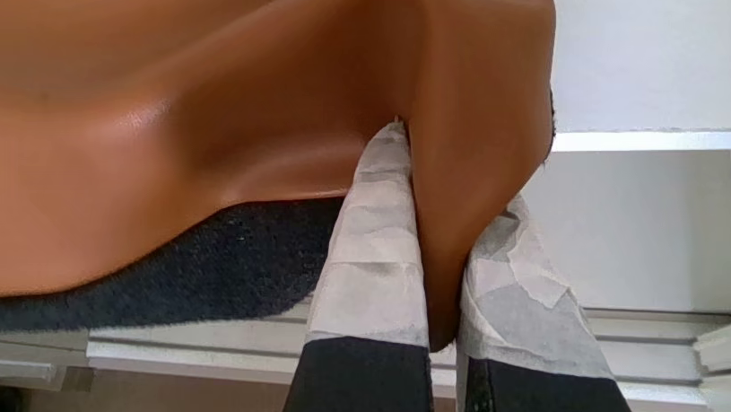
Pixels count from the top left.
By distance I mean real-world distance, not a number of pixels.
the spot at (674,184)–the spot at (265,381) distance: 22.3 inches
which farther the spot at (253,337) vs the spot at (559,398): The spot at (253,337)
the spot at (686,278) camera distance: 24.5 inches
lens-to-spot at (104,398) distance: 32.6 inches
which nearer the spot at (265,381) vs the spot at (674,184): The spot at (674,184)
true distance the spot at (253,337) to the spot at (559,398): 26.8 inches
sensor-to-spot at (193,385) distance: 31.7 inches
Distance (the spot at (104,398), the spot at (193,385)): 5.3 inches
